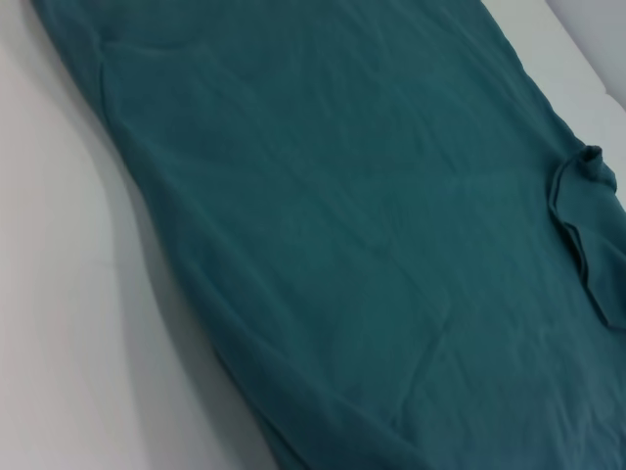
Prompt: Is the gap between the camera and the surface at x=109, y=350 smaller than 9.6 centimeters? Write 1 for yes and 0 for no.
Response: 0

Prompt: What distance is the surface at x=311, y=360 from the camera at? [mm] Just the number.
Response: 232

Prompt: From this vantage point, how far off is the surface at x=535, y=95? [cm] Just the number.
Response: 59.2

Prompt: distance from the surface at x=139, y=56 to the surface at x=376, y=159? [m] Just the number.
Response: 0.144

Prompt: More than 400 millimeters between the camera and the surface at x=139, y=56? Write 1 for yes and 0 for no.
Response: 0

